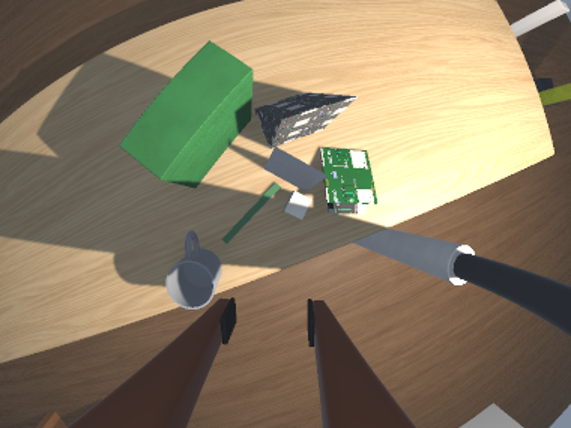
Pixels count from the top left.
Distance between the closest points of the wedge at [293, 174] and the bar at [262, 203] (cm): 1.0
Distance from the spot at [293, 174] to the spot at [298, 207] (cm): 5.6
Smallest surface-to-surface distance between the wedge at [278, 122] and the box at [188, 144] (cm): 1.2
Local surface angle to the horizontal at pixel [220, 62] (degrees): 0
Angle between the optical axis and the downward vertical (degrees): 8
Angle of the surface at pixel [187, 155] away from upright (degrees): 1
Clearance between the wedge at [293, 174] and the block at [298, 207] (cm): 1.0
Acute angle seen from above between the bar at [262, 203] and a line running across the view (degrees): 46
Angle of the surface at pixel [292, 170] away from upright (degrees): 11
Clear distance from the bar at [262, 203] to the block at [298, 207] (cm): 2.0
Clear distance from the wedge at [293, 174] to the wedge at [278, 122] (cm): 1.7
